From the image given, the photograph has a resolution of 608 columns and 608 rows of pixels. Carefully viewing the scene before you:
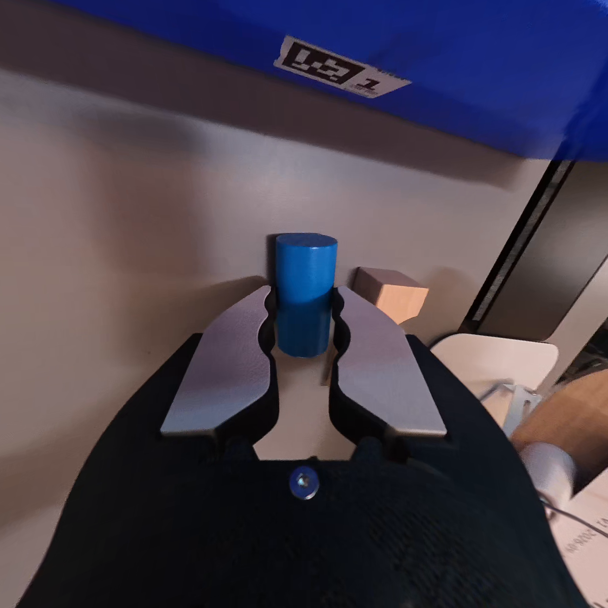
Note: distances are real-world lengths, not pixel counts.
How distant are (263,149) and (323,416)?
7.44 inches

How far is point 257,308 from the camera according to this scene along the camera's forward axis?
0.11 metres

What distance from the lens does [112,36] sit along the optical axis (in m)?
0.09

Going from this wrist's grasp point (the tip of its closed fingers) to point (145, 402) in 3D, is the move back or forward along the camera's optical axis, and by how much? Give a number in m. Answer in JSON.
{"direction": "back", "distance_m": 0.076}

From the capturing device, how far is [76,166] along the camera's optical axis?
101 millimetres

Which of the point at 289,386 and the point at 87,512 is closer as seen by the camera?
the point at 87,512

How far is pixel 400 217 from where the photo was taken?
0.15 meters

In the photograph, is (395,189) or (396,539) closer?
(396,539)

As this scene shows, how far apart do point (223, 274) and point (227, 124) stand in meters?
0.07

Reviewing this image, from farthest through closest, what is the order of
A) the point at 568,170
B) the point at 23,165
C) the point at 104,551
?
the point at 568,170 → the point at 23,165 → the point at 104,551

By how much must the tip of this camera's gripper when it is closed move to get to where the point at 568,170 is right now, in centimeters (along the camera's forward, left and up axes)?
(1.9, -16.9, 7.8)

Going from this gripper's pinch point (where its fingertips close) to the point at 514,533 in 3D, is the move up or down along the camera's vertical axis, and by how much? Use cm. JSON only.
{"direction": "down", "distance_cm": 4.9}

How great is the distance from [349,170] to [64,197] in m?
0.13

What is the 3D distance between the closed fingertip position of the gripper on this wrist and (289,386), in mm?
78

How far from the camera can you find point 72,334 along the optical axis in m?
0.13

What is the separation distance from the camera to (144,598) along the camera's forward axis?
0.122 feet

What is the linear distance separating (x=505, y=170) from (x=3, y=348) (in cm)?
28.4

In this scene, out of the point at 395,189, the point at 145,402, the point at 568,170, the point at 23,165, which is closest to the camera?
the point at 145,402

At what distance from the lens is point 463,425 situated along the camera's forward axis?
64mm

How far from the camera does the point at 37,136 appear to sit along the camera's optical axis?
0.09m

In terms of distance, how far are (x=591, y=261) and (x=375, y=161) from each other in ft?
0.70

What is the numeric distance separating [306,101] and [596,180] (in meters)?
0.20

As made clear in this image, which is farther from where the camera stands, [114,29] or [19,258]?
[19,258]

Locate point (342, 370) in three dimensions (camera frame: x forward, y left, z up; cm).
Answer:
(7.9, -1.2, -2.1)

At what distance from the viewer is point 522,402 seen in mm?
214

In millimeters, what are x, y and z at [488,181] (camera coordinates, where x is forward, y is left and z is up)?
(152, -110, 73)

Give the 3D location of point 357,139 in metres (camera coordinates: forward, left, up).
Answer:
(0.124, -0.026, 0.080)
